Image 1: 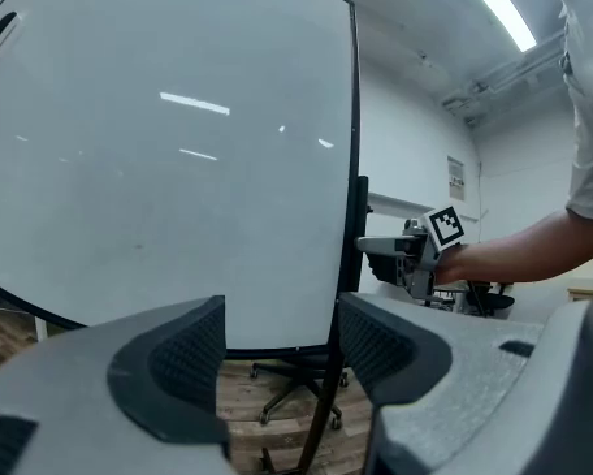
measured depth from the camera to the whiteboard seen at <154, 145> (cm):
23.0
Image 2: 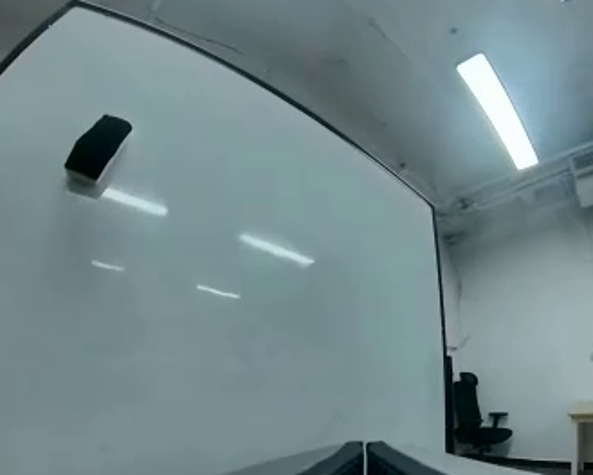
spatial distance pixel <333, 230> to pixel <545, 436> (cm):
346.1
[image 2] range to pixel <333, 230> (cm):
64.9
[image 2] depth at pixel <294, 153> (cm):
67.2
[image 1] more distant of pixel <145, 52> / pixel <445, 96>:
pixel <445, 96>
